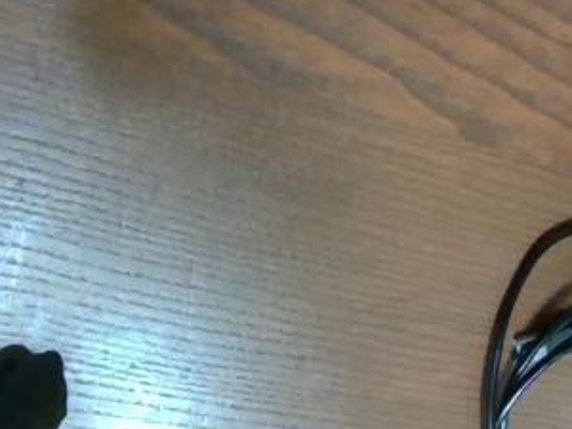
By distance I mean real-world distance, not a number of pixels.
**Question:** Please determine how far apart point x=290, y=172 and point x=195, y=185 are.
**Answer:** Around 0.03 m

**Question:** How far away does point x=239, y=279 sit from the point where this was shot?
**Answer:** Around 0.23 m

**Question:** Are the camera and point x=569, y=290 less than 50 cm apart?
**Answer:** Yes

